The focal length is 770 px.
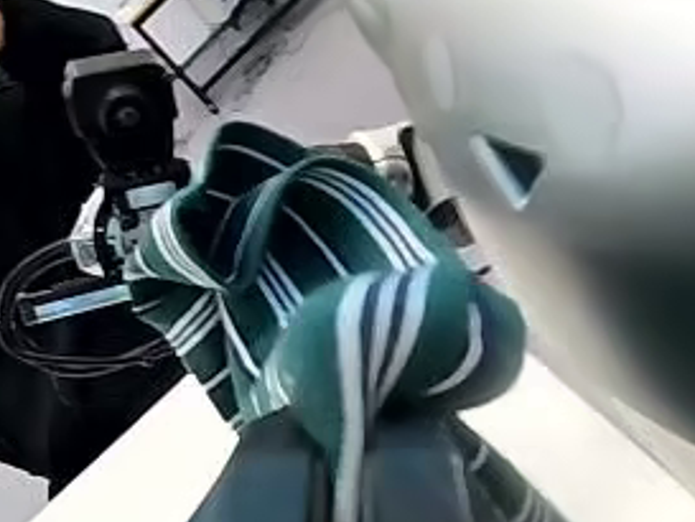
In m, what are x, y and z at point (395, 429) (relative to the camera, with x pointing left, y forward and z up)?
(-0.005, 0.075, -0.017)

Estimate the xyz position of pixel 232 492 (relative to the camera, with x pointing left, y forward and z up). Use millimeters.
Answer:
(10, 67, -21)

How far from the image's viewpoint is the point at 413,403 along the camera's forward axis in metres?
0.080

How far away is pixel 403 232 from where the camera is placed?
12.6 centimetres

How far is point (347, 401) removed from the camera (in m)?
0.077

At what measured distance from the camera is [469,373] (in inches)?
3.37

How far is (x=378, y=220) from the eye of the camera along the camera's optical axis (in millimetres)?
132

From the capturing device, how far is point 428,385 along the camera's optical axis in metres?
0.082

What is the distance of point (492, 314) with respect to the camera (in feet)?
0.298

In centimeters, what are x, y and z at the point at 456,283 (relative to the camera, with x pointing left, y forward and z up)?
(-1.3, 8.9, -0.3)

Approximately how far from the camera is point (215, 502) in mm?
67

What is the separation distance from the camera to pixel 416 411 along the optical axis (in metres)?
0.079
